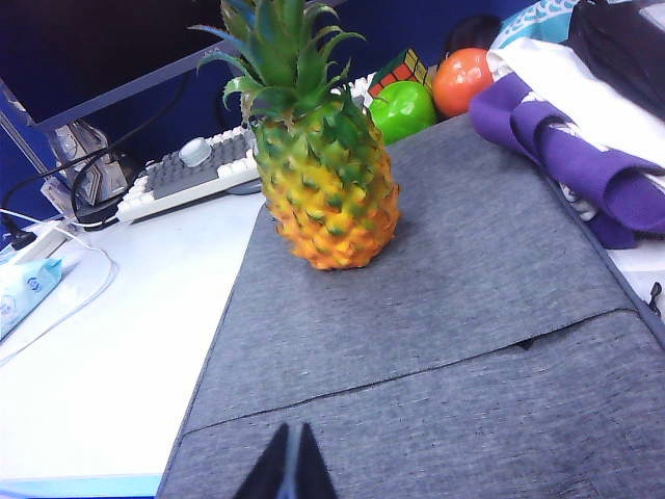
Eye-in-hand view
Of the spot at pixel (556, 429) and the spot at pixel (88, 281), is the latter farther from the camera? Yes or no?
Yes

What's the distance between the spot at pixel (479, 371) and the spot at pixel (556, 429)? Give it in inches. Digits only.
1.9

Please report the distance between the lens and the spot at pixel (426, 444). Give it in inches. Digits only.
8.9

